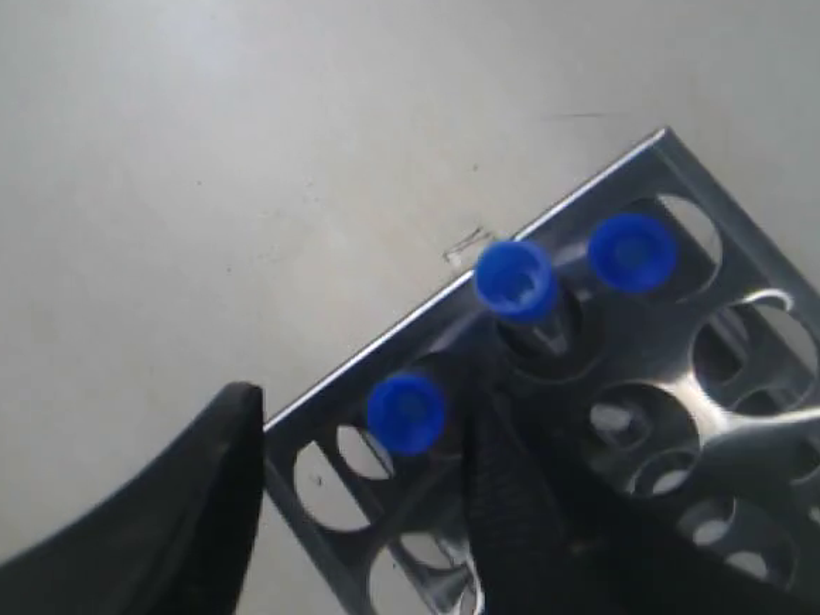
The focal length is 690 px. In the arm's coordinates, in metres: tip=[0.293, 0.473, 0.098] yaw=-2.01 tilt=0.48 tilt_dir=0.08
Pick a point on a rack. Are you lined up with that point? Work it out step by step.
Rack: pixel (687, 184)
Going straight down, the gripper lands at: (387, 414)
Error right in the picture ≈ 0.055 m
Error up in the picture ≈ 0.045 m
Picture right, in the arm's axes = (cos(yaw), sin(yaw)) = (cos(-2.01), sin(-2.01)) = (-0.425, -0.905)
Picture up, in the arm's axes = (-sin(yaw), cos(yaw)) = (0.905, -0.425)
Move = error right × picture right + error up × picture up = 0.055 × (-0.425, -0.905) + 0.045 × (0.905, -0.425) = (0.017, -0.069) m
Goal = tip + move = (0.293, 0.473) + (0.017, -0.069) = (0.310, 0.404) m
Distance to move = √(0.017² + (-0.069)²) = 0.071 m
Lined up (within 0.02 m)? 0.071 ≥ 0.02, so no
